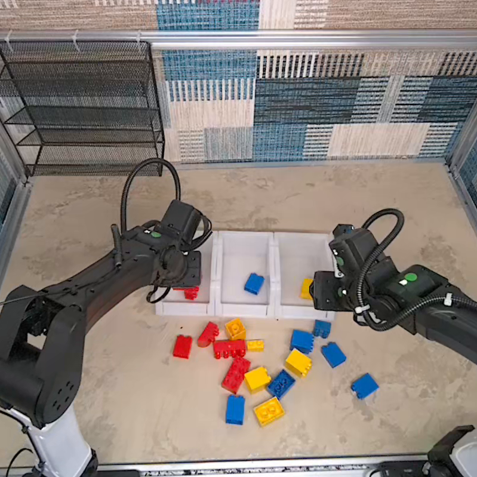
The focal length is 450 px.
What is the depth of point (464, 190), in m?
1.227
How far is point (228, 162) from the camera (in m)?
1.263
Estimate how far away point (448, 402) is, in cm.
84.3
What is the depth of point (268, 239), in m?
0.983
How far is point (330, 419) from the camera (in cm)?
82.5
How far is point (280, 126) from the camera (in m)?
1.185
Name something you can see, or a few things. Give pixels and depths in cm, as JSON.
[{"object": "blue lego in bin", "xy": [254, 282], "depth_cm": 99.7}, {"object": "yellow lego brick studs", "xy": [236, 331], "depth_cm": 89.4}, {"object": "blue lego brick", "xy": [321, 329], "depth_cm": 90.7}, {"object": "long red flat lego", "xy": [237, 347], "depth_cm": 88.0}, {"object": "yellow lego brick", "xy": [255, 379], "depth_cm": 84.7}, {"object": "yellow lego brick", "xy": [297, 361], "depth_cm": 86.6}]
